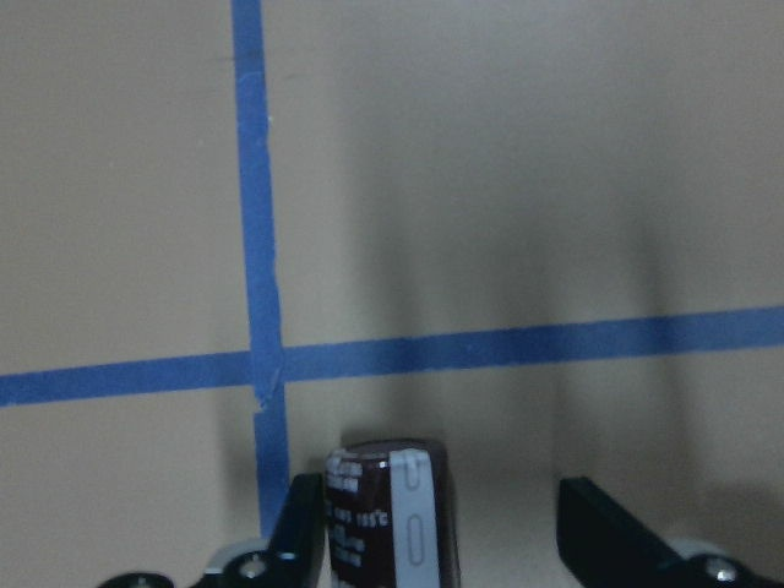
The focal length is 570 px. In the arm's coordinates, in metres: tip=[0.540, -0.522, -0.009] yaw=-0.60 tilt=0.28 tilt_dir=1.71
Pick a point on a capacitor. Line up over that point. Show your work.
Capacitor: pixel (387, 489)
Where the gripper would land: (439, 499)
Gap right in the picture ~ -0.006 m
Gap up in the picture ~ 0.012 m
Picture right, in the arm's axes = (cos(yaw), sin(yaw)) = (cos(-0.60), sin(-0.60)) = (0.825, -0.565)
Picture up, in the arm's axes = (-sin(yaw), cos(yaw)) = (0.565, 0.825)
Move = gap right * picture right + gap up * picture up = -0.006 * (0.825, -0.565) + 0.012 * (0.565, 0.825) = (0.002, 0.013) m
Goal = tip + move = (0.540, -0.522) + (0.002, 0.013) = (0.542, -0.509) m
Distance to move = sqrt(0.002**2 + 0.013**2) = 0.013 m
Already lined up (within 0.02 m)? 0.013 < 0.02, so yes
